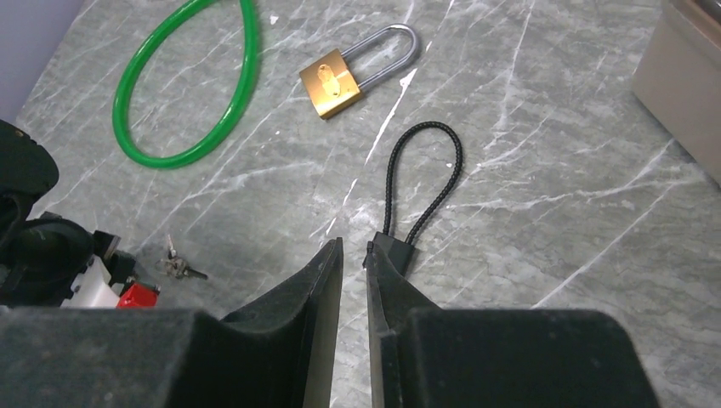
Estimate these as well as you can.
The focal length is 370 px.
Operator: the depth at the padlock seen at (334, 88) (cm)? Tell me briefly.
Robot: The camera is separated from the padlock seen at (334, 88) by 34.3cm.
Operator: Please tell me how long the padlock seen at (334, 88) is. Measure in cm. Tell me briefly.
Robot: Measured end to end, the padlock seen at (334, 88) is approximately 11.5cm.
